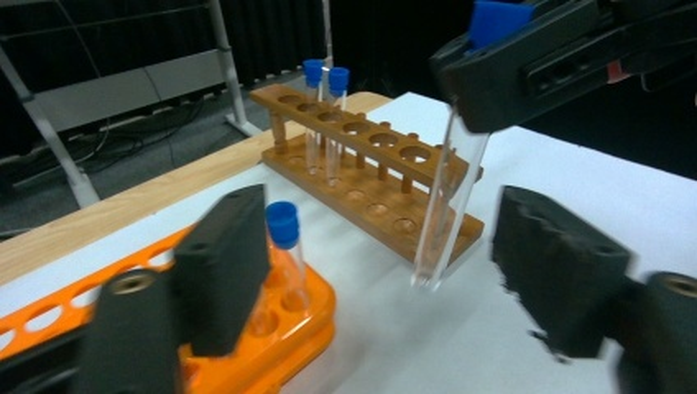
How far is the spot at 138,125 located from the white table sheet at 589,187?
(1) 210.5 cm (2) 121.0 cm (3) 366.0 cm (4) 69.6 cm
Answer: 1
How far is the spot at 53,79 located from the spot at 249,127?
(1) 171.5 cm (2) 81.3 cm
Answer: 2
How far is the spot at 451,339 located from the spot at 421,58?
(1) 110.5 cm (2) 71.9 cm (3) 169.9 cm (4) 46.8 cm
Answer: 1
